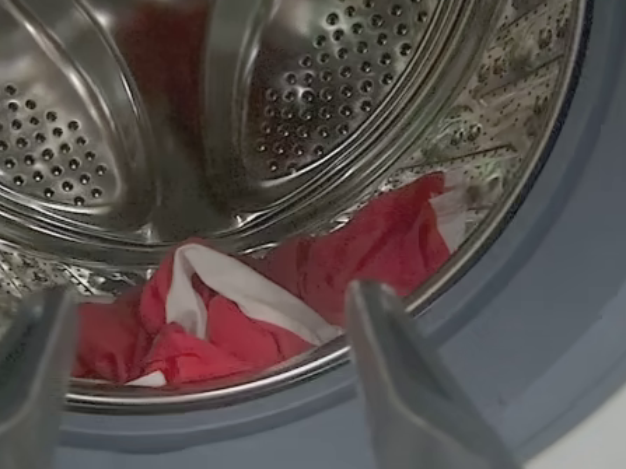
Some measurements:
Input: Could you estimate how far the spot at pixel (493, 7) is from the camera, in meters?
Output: 0.552 m
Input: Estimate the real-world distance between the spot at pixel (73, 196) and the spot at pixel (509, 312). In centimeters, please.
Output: 43.5 cm
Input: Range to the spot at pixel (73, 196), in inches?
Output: 23.2 in
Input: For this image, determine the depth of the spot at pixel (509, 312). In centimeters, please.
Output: 26.4 cm
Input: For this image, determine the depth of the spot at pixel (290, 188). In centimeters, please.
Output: 61.8 cm
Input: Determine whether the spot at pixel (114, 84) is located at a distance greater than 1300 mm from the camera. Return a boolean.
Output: False
